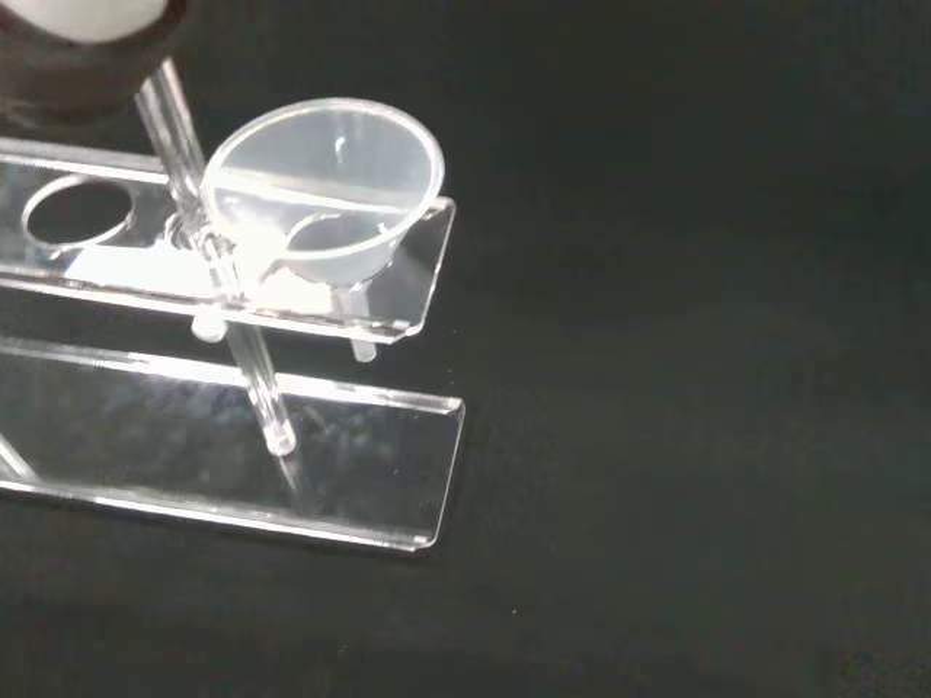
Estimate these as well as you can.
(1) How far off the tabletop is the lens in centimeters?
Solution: roughly 44.0 cm
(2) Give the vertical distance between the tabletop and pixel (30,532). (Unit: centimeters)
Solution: roughly 0.0 cm
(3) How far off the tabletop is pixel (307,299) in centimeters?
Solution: roughly 17.4 cm
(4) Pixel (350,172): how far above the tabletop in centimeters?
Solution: roughly 19.4 cm
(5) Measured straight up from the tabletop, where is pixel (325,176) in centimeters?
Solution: roughly 19.2 cm
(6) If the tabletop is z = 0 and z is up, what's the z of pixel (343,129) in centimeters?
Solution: roughly 20.9 cm
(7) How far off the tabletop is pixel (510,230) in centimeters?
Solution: roughly 0.0 cm
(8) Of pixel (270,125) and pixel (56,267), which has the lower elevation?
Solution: pixel (56,267)
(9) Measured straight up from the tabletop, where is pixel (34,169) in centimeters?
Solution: roughly 18.7 cm
